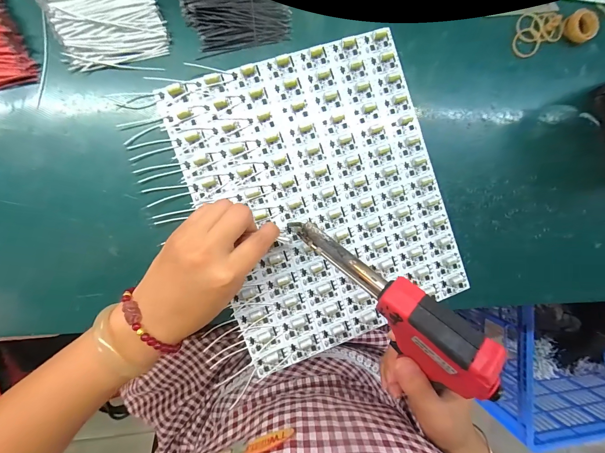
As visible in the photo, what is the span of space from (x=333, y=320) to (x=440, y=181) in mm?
189

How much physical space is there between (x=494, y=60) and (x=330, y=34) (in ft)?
0.60

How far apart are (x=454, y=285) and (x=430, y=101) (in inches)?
7.99

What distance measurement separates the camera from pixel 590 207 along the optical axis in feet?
1.12

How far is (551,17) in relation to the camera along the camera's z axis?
31.2cm

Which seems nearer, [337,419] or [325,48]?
[337,419]

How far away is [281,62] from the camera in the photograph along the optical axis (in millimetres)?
273

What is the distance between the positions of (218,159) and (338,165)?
0.391 ft

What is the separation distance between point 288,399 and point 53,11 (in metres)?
0.40

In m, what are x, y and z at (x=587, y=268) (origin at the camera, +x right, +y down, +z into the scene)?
(0.348, 0.051, 0.342)

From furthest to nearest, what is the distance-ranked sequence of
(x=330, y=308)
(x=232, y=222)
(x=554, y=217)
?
(x=554, y=217)
(x=330, y=308)
(x=232, y=222)

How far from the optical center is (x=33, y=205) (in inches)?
9.91

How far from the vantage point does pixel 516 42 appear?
0.31 metres

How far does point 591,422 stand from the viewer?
2.478 feet

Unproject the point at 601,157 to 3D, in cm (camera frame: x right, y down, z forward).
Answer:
(35.6, -8.2, 33.4)

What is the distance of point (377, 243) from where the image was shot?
0.29m

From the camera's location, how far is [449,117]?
0.31 m

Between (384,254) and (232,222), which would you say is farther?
(384,254)

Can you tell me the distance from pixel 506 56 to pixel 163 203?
15.53 inches

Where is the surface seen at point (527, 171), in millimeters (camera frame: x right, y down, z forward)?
(263, -64, 328)

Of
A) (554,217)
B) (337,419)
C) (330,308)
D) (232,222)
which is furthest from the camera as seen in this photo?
(554,217)

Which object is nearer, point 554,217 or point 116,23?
point 116,23

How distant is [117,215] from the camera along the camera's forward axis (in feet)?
0.85
